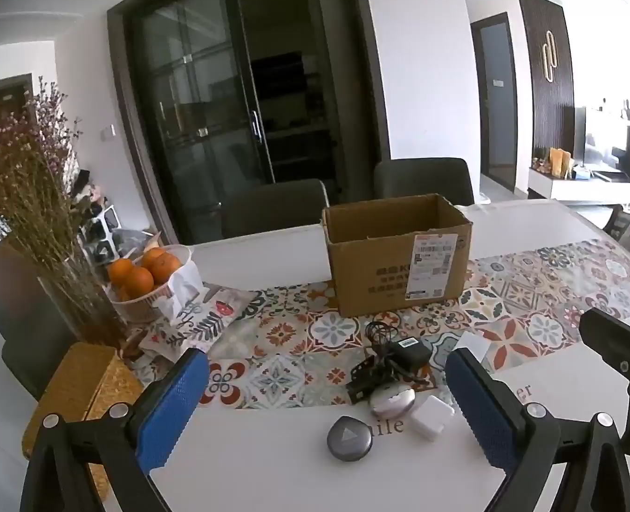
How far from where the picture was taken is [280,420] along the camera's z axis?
13.67 inches

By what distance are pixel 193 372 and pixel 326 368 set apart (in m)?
0.351

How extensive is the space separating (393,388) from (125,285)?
0.583 meters

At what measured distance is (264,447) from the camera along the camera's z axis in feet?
1.026

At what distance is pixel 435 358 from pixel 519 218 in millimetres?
605

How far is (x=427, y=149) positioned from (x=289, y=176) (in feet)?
3.055

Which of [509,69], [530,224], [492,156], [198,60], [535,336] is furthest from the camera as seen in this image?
[492,156]

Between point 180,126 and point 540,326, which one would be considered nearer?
point 540,326

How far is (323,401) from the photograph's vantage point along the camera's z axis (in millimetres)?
365

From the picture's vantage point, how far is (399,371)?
36.7cm

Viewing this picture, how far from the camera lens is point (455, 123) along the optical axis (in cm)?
143.9

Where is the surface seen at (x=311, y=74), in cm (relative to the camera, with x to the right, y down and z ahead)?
(-3.1, -113.6, 153.8)

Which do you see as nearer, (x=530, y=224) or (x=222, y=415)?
(x=222, y=415)

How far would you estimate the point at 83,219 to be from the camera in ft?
4.796

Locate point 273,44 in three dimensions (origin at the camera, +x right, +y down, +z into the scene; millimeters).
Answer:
(-272, -1314, 1406)

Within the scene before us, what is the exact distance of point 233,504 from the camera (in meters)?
0.242

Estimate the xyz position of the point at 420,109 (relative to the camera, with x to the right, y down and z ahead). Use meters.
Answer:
(0.591, -0.848, 1.407)

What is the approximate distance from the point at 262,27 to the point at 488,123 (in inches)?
128.01

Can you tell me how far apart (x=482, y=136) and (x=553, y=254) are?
357.7 centimetres

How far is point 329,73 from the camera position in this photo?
153.3cm

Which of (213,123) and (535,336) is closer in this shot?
(535,336)

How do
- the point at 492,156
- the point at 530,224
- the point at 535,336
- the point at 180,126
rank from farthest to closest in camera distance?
the point at 492,156 > the point at 180,126 > the point at 530,224 > the point at 535,336

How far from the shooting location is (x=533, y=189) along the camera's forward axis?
2242mm
